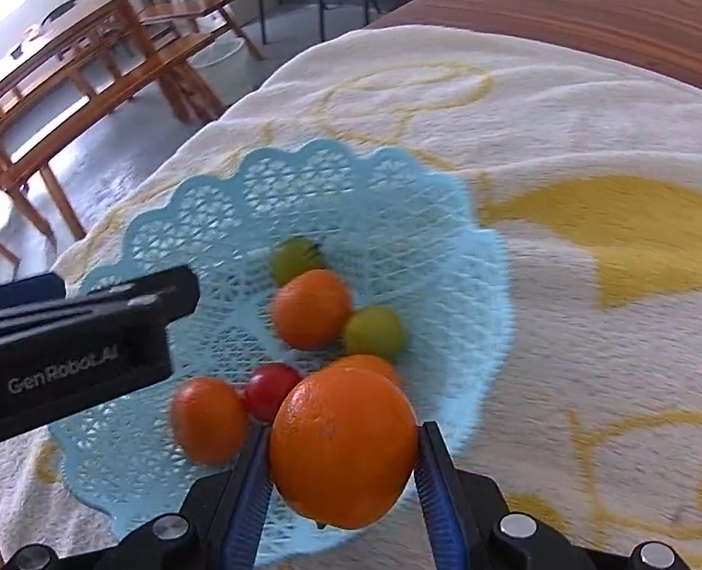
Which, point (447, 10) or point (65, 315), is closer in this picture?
point (65, 315)

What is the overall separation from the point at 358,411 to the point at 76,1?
15.804ft

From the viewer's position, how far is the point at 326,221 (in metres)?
0.261

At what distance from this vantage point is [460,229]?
204 millimetres

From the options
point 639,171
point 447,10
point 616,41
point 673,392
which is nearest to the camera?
point 673,392

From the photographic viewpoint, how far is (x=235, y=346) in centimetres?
24.5

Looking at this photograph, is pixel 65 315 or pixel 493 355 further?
pixel 493 355

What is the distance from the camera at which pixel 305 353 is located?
228mm

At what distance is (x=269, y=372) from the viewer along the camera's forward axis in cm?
20.2

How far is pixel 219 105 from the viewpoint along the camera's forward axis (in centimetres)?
180.9

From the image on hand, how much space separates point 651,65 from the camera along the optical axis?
1.107 feet

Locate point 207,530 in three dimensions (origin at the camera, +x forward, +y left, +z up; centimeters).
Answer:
(7.4, 2.6, -4.3)

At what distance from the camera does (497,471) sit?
174 millimetres

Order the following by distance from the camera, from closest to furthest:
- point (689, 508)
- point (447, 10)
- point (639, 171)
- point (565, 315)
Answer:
point (689, 508), point (565, 315), point (639, 171), point (447, 10)

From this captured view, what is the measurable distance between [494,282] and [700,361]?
4.52 inches

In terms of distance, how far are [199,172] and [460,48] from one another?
0.857 ft

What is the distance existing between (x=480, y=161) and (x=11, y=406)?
285mm

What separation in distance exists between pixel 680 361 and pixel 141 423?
260 millimetres

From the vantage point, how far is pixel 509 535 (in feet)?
0.226

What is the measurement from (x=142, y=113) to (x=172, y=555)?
2.870 metres

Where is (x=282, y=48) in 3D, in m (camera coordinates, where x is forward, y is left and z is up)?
(2.439, 0.383, 1.347)

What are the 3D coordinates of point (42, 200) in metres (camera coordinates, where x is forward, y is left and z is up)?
(2.184, 1.687, 0.493)
